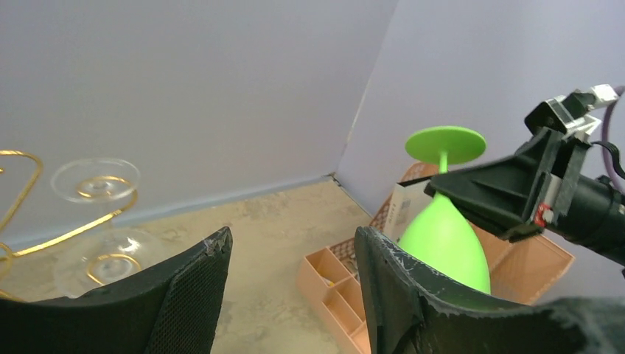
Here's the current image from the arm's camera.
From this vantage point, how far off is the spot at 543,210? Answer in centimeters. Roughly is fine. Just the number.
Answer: 25
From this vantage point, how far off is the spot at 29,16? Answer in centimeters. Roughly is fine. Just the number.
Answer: 42
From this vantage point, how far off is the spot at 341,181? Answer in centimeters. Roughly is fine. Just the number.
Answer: 110
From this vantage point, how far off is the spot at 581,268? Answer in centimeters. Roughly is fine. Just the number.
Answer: 61
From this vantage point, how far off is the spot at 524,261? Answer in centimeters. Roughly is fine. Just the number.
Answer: 61
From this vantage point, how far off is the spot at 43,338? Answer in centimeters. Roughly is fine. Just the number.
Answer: 5
